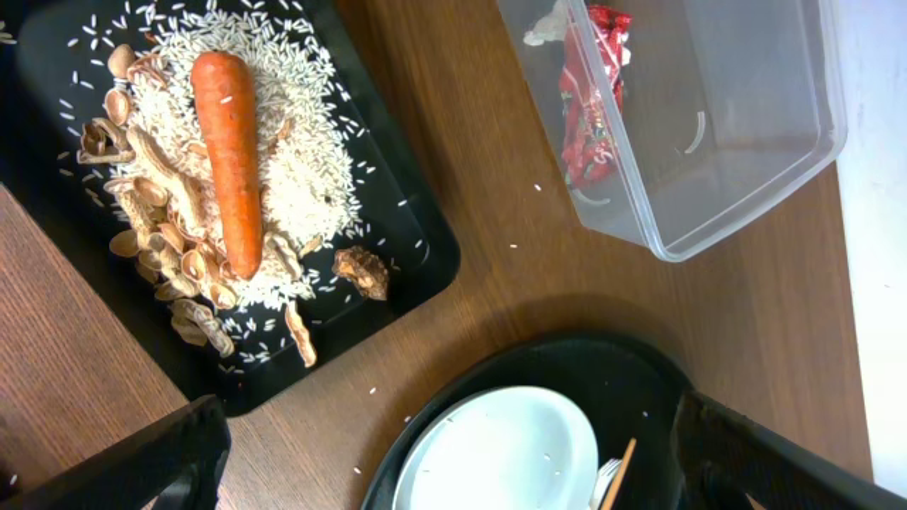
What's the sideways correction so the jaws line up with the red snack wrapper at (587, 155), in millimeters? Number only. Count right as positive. +91
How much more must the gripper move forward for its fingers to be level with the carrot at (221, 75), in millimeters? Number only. 196
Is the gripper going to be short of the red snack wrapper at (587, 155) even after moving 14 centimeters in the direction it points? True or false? True
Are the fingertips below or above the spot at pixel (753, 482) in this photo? Above
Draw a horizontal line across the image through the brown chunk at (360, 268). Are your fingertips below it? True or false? True
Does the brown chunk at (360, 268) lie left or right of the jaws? left
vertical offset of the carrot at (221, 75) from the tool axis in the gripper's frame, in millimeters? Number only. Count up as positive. +51
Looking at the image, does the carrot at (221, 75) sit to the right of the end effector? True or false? False
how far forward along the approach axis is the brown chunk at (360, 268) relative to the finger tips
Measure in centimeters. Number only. 20.1
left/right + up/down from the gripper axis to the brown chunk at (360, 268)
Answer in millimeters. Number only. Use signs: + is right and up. -62, -70
